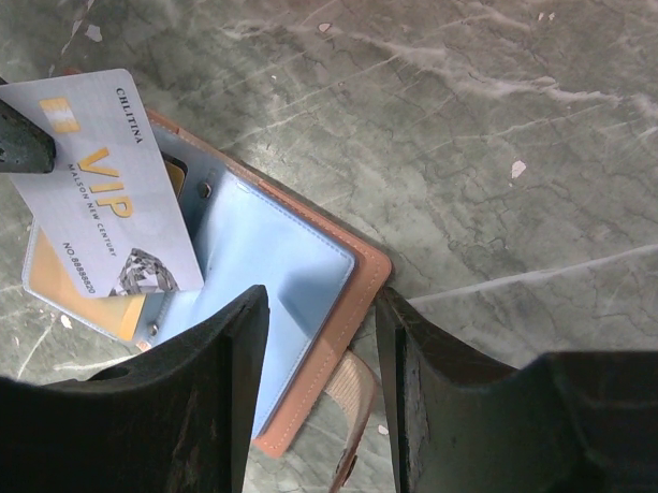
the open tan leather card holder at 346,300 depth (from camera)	149 mm.
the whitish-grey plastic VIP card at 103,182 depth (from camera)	149 mm.
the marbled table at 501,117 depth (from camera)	127 mm.
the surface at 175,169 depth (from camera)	163 mm.
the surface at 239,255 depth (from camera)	160 mm.
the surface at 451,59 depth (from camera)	129 mm.
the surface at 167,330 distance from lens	182 mm.
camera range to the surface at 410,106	136 mm.
